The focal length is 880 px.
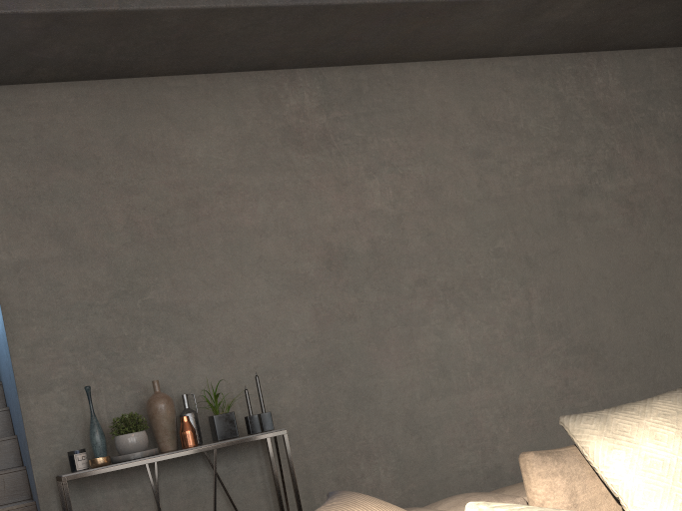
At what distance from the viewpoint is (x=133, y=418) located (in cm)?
406

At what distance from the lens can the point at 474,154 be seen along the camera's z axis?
5.46 meters

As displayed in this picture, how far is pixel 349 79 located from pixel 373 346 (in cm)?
154

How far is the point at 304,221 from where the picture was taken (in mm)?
4926

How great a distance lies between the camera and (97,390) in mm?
4283

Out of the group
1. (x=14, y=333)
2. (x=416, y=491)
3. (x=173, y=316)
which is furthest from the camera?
(x=416, y=491)

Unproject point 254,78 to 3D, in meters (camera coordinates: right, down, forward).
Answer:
(-0.48, -0.96, 5.00)

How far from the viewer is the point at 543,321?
17.7 ft

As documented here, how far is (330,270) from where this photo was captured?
16.1 ft

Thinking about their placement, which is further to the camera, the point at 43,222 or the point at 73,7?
the point at 43,222

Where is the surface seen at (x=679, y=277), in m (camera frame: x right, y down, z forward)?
(2.19, 0.16, 5.88)

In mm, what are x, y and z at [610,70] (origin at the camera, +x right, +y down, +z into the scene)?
(1726, -1169, 6003)

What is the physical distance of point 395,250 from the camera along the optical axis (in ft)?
16.8

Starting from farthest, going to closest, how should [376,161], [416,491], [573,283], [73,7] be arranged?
1. [573,283]
2. [376,161]
3. [416,491]
4. [73,7]

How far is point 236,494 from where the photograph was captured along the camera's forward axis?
175 inches

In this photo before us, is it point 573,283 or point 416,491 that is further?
point 573,283

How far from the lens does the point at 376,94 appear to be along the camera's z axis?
528 centimetres

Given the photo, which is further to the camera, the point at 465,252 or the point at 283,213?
the point at 465,252

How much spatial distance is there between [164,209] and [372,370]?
1.43m

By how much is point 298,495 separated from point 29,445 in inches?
52.2

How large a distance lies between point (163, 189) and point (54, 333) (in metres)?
0.95

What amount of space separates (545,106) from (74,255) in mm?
3059

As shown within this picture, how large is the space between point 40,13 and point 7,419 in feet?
8.03
